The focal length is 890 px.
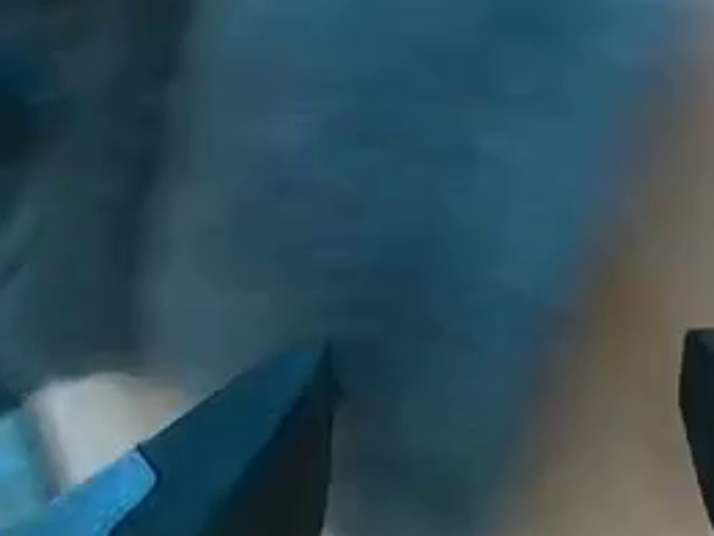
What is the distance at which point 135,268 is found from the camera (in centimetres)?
17.7

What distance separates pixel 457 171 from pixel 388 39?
0.074 ft

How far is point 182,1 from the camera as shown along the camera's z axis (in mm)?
155

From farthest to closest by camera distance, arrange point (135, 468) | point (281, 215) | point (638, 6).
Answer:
point (281, 215) → point (638, 6) → point (135, 468)

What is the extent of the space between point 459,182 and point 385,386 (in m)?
0.04

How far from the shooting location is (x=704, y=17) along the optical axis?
118mm

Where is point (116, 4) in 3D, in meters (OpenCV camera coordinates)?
(-0.041, -0.046, 0.157)

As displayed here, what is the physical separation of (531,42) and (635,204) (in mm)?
28

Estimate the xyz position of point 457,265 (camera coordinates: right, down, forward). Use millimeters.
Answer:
(16, -1, 139)

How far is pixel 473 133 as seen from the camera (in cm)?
13.4

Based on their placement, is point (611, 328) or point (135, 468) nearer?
point (135, 468)

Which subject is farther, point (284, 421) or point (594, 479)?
point (594, 479)

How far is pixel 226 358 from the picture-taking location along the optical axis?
0.536 feet

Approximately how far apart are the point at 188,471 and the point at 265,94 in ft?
0.28

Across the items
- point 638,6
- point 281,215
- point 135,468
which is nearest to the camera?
point 135,468

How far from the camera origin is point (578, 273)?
0.13 metres

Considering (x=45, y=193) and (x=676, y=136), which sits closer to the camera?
(x=676, y=136)

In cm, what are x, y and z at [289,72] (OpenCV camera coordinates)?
(-1.0, -3.1, 14.3)

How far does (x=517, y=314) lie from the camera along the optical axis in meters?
0.14

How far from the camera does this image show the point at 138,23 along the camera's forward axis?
0.16 metres

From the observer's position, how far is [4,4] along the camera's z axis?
0.528 ft

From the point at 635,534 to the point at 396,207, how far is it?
62 mm

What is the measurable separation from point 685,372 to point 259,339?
0.251ft
